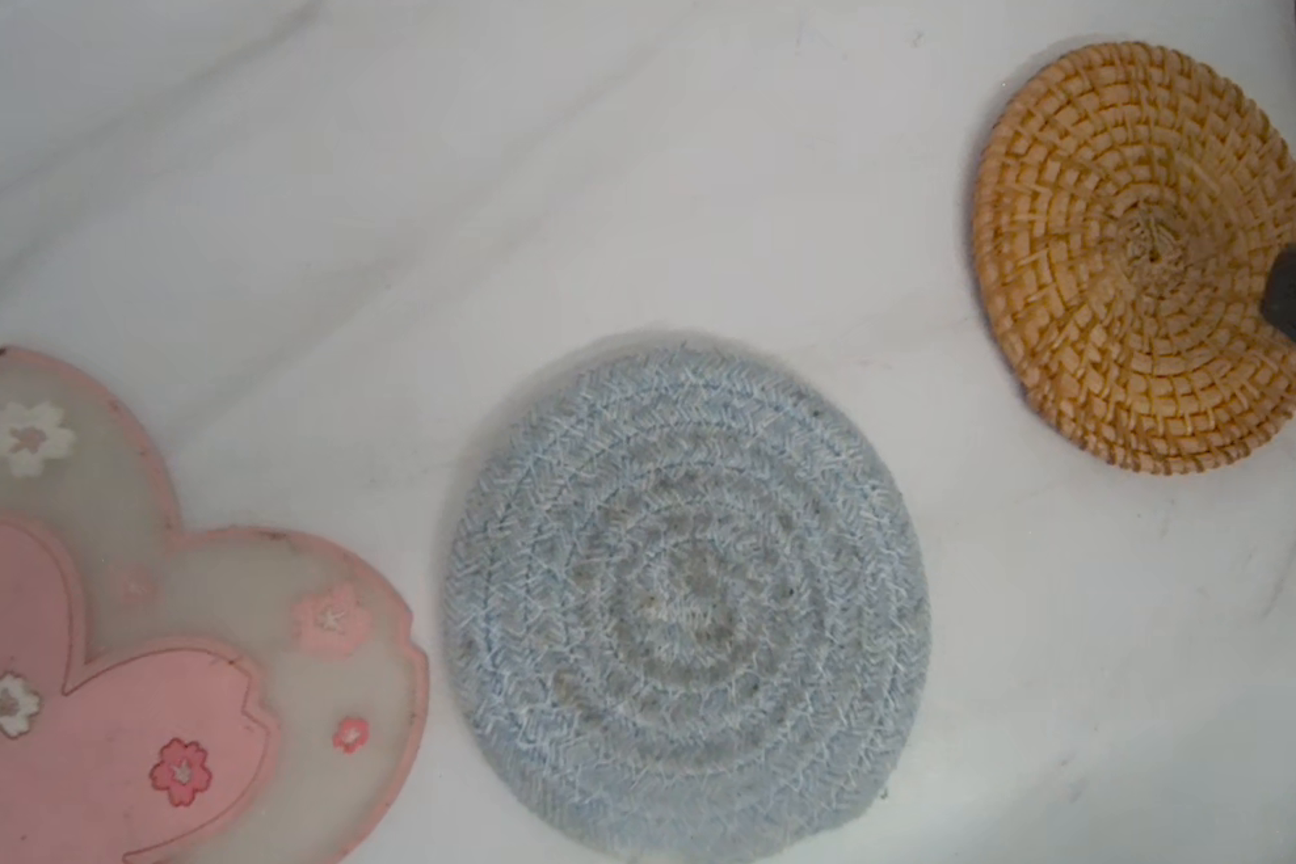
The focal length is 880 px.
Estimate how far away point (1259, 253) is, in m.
0.236
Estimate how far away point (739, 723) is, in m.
0.189
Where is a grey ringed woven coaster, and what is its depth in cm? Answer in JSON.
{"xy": [682, 601], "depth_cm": 18.8}
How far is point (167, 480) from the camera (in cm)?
17.0
